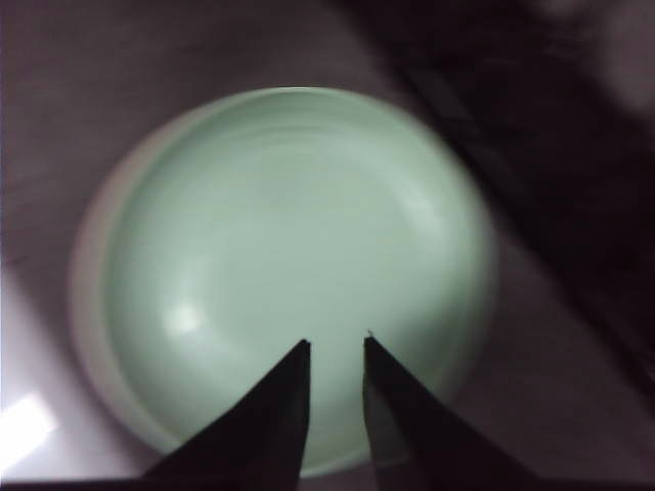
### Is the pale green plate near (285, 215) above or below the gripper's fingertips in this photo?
above

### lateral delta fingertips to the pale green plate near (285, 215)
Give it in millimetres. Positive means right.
-31

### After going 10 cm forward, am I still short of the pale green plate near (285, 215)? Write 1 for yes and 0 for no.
1

